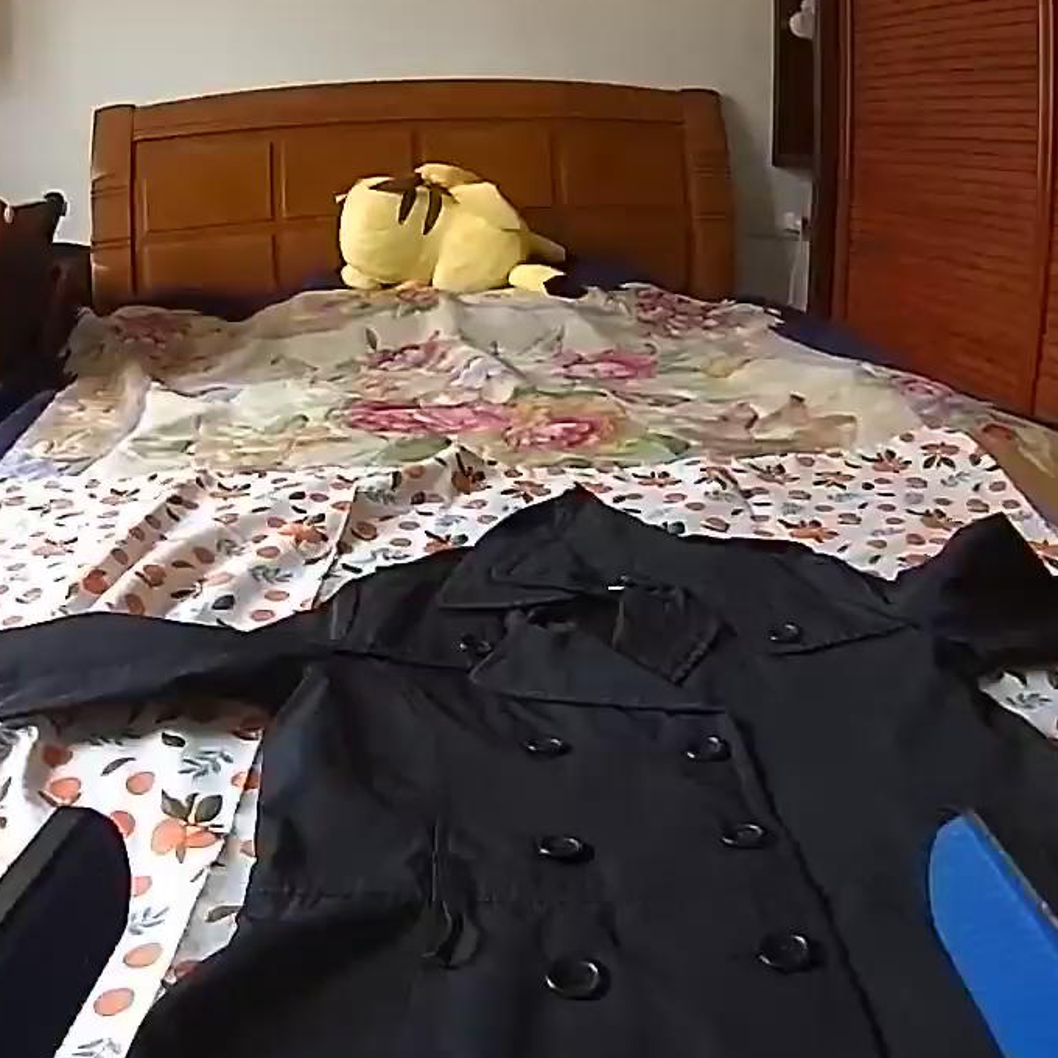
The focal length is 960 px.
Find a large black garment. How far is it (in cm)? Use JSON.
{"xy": [581, 963], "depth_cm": 35.3}
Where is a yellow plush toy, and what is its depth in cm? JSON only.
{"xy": [434, 226], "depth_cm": 174.2}
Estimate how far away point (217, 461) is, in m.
1.033
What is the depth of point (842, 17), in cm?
161.8
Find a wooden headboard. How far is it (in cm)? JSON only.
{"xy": [209, 192], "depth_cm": 180.2}
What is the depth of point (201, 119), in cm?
177.2
